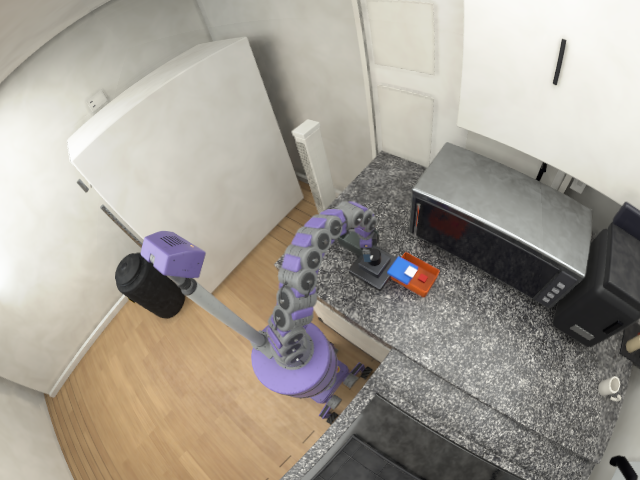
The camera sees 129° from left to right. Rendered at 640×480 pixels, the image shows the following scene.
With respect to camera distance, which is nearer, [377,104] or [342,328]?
[377,104]

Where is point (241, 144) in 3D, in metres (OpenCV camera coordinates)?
(-0.644, -0.783, 2.176)

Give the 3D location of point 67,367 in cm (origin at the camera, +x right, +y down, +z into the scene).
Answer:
(-323.1, 163.1, 233.5)

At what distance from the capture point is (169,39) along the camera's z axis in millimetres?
1978

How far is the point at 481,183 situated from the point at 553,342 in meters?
0.865

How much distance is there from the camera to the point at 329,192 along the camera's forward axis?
7.388ft

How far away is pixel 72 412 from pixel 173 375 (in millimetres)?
1846

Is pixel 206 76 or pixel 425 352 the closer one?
pixel 425 352

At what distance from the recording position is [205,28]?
7.145 ft

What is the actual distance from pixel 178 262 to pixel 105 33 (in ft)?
8.398

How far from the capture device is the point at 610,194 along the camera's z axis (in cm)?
80.0

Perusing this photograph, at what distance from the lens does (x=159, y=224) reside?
1.904 meters

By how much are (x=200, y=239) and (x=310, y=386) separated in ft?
5.620

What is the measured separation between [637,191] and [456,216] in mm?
944

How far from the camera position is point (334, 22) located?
1462 mm

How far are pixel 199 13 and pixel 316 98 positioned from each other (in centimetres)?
162.1

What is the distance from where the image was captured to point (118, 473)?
163.0cm

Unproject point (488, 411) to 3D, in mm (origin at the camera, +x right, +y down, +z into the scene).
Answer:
(738, 751, 929)

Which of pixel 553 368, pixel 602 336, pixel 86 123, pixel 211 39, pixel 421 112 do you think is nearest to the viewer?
pixel 602 336

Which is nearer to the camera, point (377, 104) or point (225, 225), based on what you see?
point (377, 104)

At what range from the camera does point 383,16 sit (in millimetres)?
1115

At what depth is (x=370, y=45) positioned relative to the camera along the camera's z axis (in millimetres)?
1323

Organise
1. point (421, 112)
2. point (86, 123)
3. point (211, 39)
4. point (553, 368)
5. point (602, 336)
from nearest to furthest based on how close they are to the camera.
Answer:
point (602, 336), point (553, 368), point (421, 112), point (86, 123), point (211, 39)
